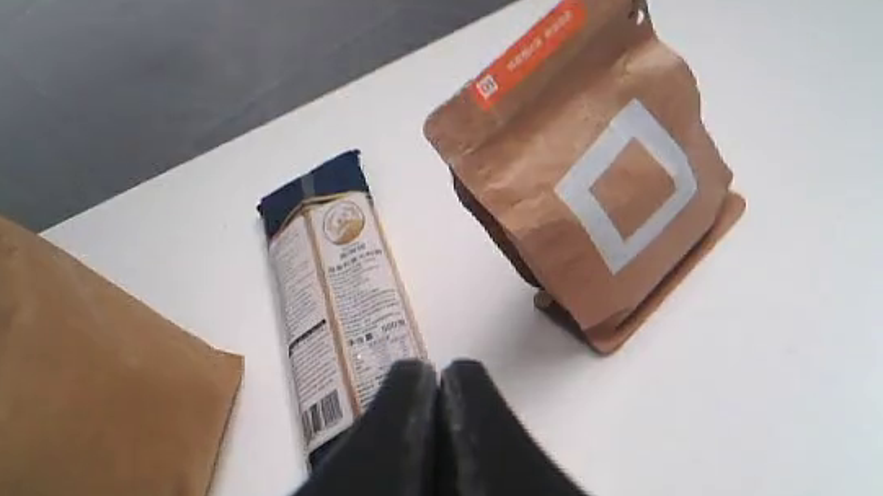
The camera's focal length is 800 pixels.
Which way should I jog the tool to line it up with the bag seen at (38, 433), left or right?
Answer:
Left
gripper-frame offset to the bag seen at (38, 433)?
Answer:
Left: 18.0 cm / down: 14.6 cm / forward: 22.5 cm
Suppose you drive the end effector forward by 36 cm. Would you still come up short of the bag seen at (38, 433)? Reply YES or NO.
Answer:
NO
